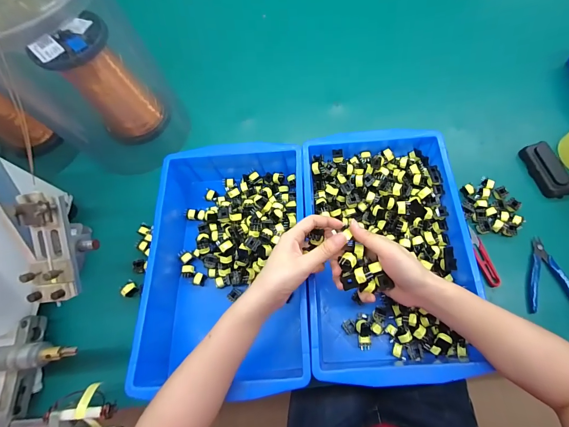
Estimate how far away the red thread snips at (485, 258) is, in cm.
50.3
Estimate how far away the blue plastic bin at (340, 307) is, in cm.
47.4
